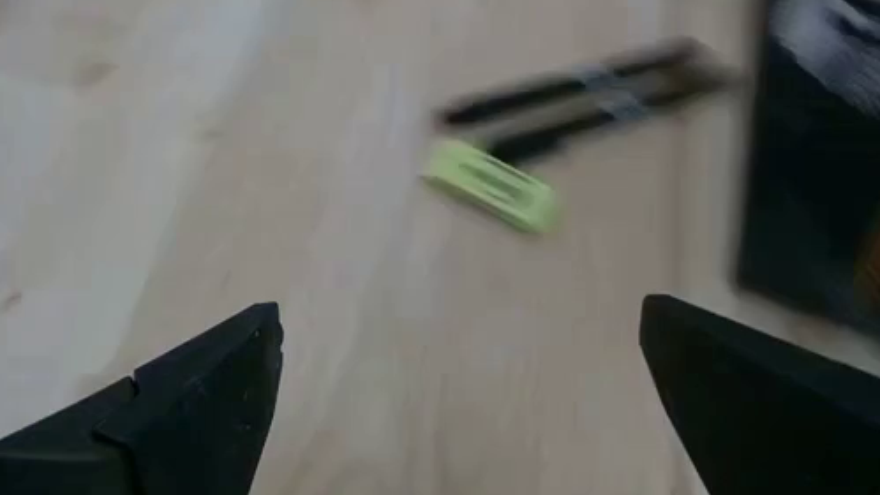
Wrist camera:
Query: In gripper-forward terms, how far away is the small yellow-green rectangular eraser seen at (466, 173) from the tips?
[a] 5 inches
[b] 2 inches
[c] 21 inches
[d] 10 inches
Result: a
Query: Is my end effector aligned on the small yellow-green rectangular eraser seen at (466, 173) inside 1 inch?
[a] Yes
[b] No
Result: a
